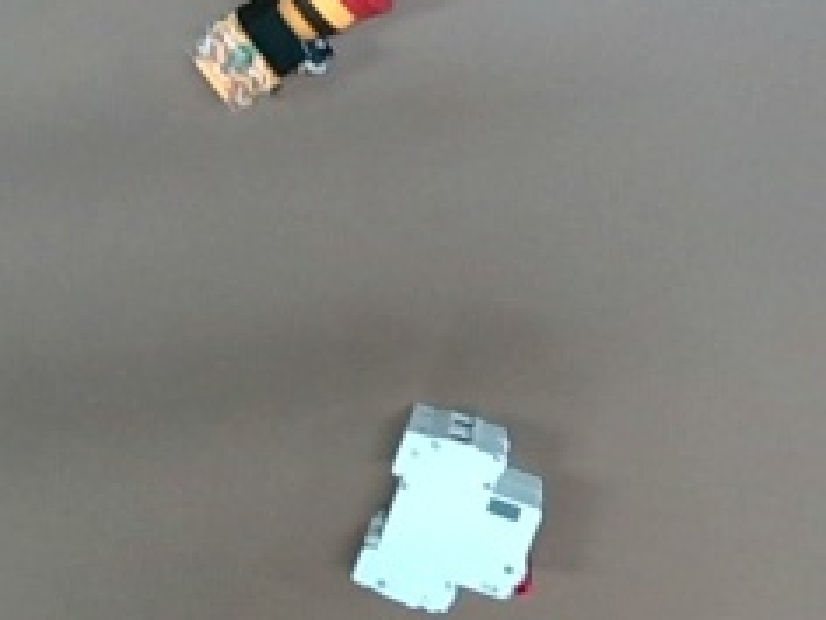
true width of the white breaker seen at (442, 513)	2.6 in.
camera-to-white breaker seen at (442, 513) distance	22.4 in.
